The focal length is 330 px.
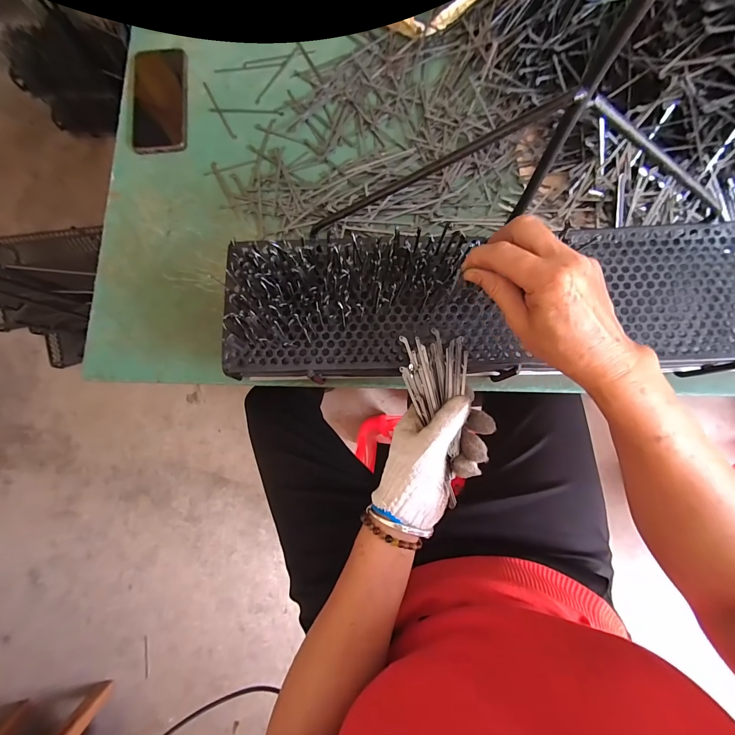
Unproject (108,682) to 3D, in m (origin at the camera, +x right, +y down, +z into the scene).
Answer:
(-0.769, 0.934, 0.994)

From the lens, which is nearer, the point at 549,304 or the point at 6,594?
the point at 549,304

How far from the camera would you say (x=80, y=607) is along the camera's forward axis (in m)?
0.973

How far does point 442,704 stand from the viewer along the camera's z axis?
21.7 cm

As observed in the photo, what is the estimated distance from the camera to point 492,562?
376mm

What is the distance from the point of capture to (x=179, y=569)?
1016 mm

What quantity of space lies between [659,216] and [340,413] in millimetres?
825

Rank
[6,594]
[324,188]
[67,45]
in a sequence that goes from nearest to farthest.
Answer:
[324,188], [67,45], [6,594]

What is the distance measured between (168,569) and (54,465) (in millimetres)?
513

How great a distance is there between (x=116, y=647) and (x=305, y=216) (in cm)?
133.5

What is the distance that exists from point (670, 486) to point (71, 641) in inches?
60.84

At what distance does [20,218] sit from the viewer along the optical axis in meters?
1.161

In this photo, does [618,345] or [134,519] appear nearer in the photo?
[618,345]

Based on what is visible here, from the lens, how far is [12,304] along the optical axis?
2.790 feet

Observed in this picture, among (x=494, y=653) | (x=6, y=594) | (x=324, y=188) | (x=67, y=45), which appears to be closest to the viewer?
(x=494, y=653)

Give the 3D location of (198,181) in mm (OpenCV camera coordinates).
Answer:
(-242, -267, 480)

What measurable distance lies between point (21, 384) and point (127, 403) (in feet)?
1.233

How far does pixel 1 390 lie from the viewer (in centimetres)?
104.9

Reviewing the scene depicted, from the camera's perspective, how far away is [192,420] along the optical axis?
1039 mm

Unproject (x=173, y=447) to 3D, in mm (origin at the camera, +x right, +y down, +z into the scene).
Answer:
(-618, 254, 1066)

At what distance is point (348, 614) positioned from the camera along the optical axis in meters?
0.278

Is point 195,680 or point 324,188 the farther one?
point 195,680

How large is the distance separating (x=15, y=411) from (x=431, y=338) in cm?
138.3
